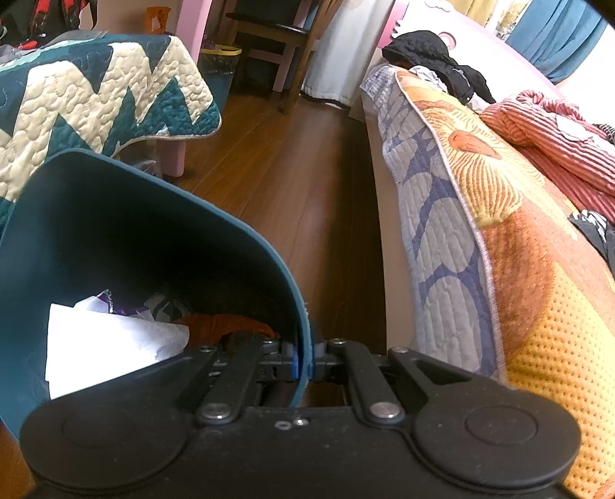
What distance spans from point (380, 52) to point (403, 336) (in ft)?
5.00

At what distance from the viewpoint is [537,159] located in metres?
0.40

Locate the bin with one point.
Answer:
(162, 215)

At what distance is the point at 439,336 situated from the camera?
0.21 meters

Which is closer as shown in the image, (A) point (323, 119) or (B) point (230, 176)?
(B) point (230, 176)

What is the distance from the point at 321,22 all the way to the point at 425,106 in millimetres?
921

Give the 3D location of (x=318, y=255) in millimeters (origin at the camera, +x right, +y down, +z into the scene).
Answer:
(36, -11, 649)

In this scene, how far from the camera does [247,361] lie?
0.272 ft

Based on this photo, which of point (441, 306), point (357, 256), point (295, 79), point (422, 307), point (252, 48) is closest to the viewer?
point (441, 306)

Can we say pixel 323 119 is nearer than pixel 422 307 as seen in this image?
No

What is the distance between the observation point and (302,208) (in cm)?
75.2

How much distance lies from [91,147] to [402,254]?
1.468ft

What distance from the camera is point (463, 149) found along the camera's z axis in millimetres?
285

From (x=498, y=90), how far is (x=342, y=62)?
93.1cm

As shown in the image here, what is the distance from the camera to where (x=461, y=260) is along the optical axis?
220 mm

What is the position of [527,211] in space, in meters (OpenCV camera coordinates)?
(0.184, -0.040, 0.177)

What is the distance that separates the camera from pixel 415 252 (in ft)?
1.02

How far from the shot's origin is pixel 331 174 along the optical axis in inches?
36.62
